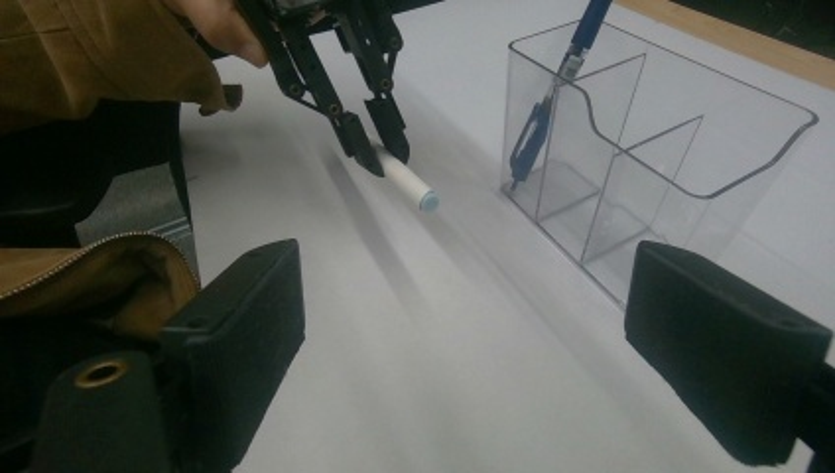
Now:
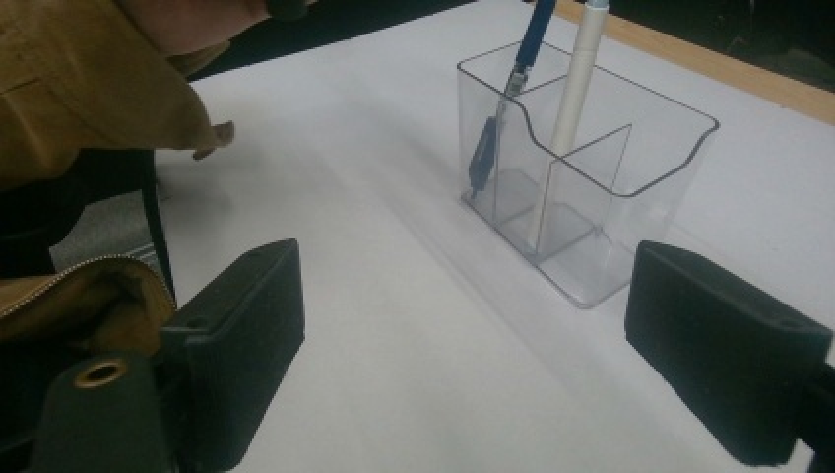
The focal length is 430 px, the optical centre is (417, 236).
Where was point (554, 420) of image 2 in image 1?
[601, 436]
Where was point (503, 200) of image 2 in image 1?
[550, 193]
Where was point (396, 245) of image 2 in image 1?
[431, 235]
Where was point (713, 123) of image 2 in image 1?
[811, 116]
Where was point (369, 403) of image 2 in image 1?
[401, 403]
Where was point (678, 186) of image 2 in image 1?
[757, 187]
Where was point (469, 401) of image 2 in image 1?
[509, 408]
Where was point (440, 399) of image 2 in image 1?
[477, 404]
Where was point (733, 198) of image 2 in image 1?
[801, 201]
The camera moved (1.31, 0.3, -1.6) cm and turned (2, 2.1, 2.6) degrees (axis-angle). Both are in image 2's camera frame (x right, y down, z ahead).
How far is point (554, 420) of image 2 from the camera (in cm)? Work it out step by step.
Same point in image 1: (601, 436)
Lens distortion: small
Corrected for the turn = (601, 436) rotated by (-2, -2.1, -2.6) degrees = (595, 443)
Disparity in x = 595 − 554 = 41 px
Pixels from centre = 595 − 417 = 178 px
Depth = (focal length × move right − pixels from centre × move ahead) / disparity = (430 × 1.31 − 178 × (-1.6)) / 41 = (563.3 − (-284.8)) / 41 = 848.1 / 41 = 20.7 cm
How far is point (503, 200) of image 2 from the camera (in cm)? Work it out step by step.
Same point in image 1: (550, 193)
Lens distortion: small
Corrected for the turn = (550, 193) rotated by (-2, -2.1, -2.6) degrees = (531, 203)
Disparity in x = 531 − 503 = 28 px
Pixels from centre = 531 − 417 = 114 px
Depth = (focal length × move right − pixels from centre × move ahead) / disparity = (430 × 1.31 − 114 × (-1.6)) / 28 = (563.3 − (-182.4)) / 28 = 745.7 / 28 = 26.6 cm
